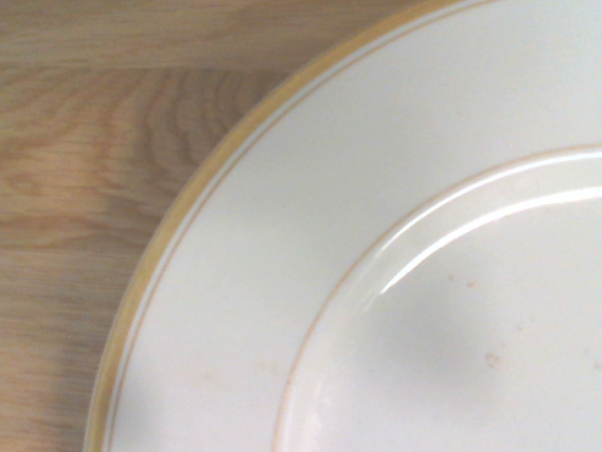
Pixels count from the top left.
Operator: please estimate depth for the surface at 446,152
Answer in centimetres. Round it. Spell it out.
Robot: eighteen centimetres
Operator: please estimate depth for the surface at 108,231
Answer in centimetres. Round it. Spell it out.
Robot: nineteen centimetres
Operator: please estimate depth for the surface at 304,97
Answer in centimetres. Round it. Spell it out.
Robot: seventeen centimetres
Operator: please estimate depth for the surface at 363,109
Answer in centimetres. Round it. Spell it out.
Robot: seventeen centimetres
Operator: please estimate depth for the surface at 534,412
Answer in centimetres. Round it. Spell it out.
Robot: eighteen centimetres
